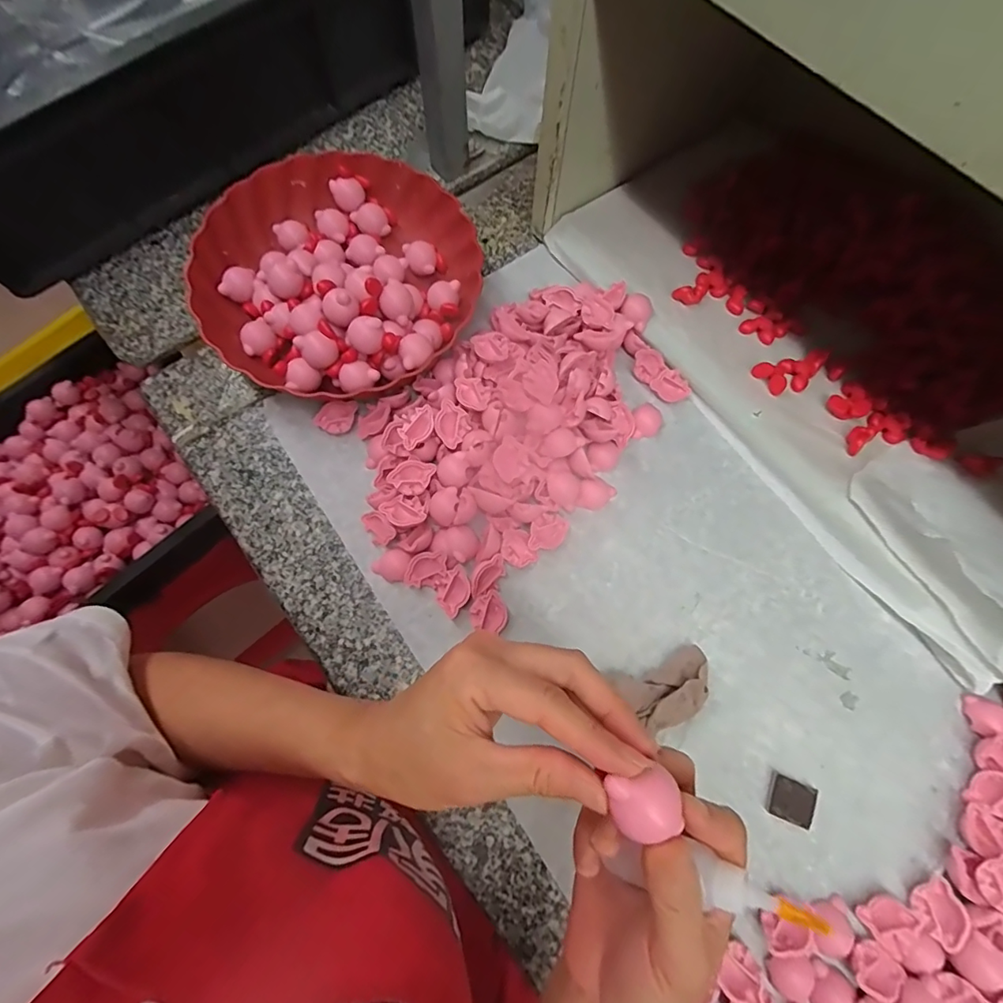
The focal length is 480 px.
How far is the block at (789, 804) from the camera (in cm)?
34.2
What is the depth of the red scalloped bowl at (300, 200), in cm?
42.6
